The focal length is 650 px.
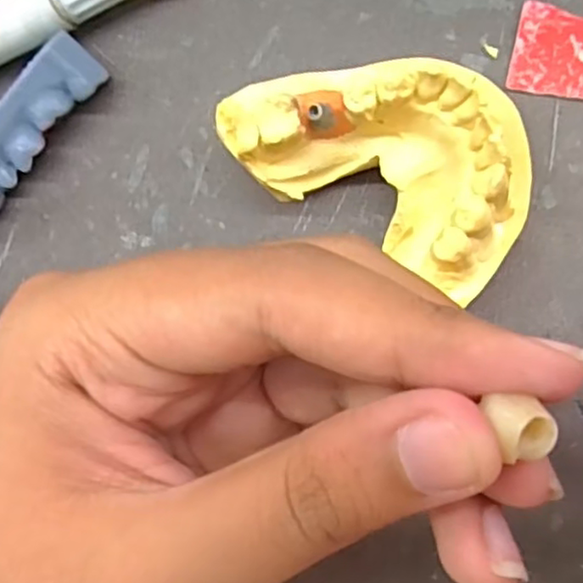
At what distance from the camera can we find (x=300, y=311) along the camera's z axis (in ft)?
0.283

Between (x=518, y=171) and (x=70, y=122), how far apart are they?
4.45 inches

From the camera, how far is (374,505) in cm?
8.3

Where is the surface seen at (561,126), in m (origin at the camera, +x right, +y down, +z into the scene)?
(0.063, -0.038, 0.148)

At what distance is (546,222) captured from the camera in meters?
0.148

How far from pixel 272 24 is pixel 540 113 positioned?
0.222 feet

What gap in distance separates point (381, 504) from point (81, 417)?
0.047m

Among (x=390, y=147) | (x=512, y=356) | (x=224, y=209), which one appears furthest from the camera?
(x=224, y=209)

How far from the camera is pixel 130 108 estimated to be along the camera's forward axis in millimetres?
175

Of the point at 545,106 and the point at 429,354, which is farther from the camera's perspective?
the point at 545,106

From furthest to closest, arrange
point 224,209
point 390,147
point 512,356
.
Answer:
point 224,209 → point 390,147 → point 512,356

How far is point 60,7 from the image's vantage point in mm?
166

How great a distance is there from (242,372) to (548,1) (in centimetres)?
11.0

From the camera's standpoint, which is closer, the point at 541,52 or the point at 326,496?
the point at 326,496

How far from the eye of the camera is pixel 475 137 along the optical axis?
0.426 ft

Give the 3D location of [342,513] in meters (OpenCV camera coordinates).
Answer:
(0.007, 0.029, 0.083)

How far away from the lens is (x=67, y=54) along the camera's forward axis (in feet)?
0.544

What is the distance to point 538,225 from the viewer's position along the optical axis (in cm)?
14.8

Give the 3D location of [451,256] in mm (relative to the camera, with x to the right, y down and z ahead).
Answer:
(33, -7, 132)

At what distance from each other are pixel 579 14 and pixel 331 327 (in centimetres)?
11.0

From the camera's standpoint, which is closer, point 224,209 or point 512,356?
point 512,356

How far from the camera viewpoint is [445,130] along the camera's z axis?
0.135 metres

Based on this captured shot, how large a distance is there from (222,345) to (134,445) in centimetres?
2.5
